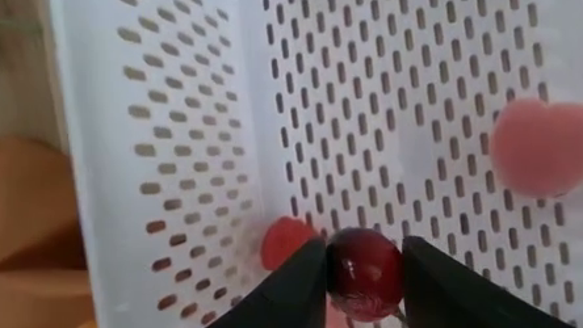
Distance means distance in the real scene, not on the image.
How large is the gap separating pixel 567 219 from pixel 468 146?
0.143 ft

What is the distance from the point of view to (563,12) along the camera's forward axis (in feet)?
0.462

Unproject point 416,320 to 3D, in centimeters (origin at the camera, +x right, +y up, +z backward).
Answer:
(2.7, -3.3, -8.7)

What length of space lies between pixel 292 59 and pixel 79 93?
0.089 metres

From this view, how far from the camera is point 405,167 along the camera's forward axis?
0.161m

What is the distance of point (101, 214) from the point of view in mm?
108

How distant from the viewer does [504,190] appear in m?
0.150

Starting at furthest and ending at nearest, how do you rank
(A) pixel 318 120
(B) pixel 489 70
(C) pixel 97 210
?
(A) pixel 318 120
(B) pixel 489 70
(C) pixel 97 210

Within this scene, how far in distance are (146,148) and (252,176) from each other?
59 mm

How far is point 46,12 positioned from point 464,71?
0.198 m

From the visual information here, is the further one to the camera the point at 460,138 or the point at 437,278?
the point at 460,138

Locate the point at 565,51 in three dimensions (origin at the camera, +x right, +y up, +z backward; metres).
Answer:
(0.095, 0.039, -0.142)

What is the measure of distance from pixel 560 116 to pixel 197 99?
0.117 metres

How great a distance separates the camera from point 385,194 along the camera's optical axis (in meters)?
0.164

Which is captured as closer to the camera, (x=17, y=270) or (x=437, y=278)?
(x=437, y=278)

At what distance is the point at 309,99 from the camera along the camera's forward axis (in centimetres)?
17.4

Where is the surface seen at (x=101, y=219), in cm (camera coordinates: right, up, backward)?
(-4.6, -1.4, -10.8)

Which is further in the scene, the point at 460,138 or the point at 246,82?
the point at 246,82

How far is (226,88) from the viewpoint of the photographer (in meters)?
0.171

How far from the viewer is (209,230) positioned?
0.148 m

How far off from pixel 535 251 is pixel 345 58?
0.102 m

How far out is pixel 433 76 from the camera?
157 mm

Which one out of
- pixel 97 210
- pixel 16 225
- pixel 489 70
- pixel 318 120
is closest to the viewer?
pixel 97 210
